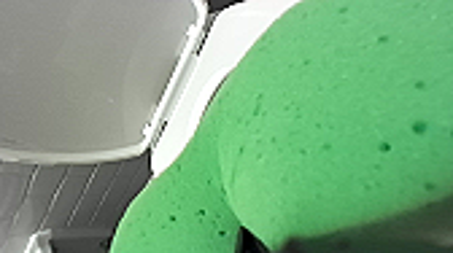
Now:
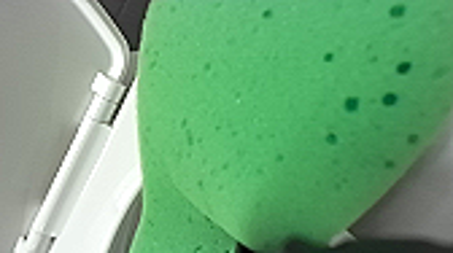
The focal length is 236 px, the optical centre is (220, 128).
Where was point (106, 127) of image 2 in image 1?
[195, 57]
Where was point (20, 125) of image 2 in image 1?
[151, 54]
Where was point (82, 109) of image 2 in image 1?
[180, 45]
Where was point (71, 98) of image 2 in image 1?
[176, 40]
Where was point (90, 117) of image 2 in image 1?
[186, 51]
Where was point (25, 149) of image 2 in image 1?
[153, 69]
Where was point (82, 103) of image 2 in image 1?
[181, 43]
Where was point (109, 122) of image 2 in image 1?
[197, 52]
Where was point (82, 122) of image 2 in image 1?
[181, 54]
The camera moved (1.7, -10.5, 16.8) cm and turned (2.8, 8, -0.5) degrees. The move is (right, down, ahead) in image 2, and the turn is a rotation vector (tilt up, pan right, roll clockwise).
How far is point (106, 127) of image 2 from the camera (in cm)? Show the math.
In image 1: (195, 57)
Lens distortion: small
Corrected for the turn = (195, 57) rotated by (-2.8, -8, 0.5) degrees = (162, 67)
Parallax in y = 67 − 127 = -60 px
Pixels from centre = 67 − 128 = -61 px
Depth = (focal length × move down − pixels from centre × move ahead) / parallax = (236 × (-10.5) − (-61) × 16.8) / (-60) = (-2478 − (-1024.8)) / (-60) = -1453.2 / (-60) = 24.2 cm
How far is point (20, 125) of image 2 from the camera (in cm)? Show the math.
In image 1: (151, 54)
Lens distortion: small
Corrected for the turn = (151, 54) rotated by (-2.8, -8, 0.5) degrees = (115, 62)
Parallax in x = 115 − 20 = 95 px
Pixels from centre = 115 − 220 = -105 px
Depth = (focal length × move right − pixels from centre × move ahead) / parallax = (236 × 1.7 − (-105) × 16.8) / 95 = (401.2 − (-1764)) / 95 = 2165.2 / 95 = 22.8 cm
